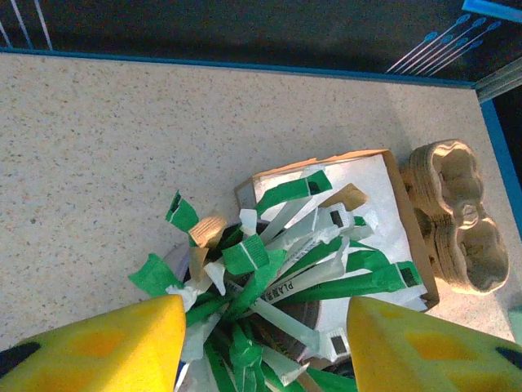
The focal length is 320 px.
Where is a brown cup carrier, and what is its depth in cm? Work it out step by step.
Location: (462, 228)
Endpoints: (431, 144), (481, 294)
Apparent size = √((481 - 431)² + (294 - 144)²) = 158 px
Real size ≈ 20.8 cm
Distance from the camera = focal length × real size / apparent size = 320 × 20.8 / 158 = 42.1 cm
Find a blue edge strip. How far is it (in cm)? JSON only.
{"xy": [510, 179], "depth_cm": 63.4}
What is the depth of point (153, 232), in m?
0.340
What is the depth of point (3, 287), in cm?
27.9
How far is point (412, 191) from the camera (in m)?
0.469
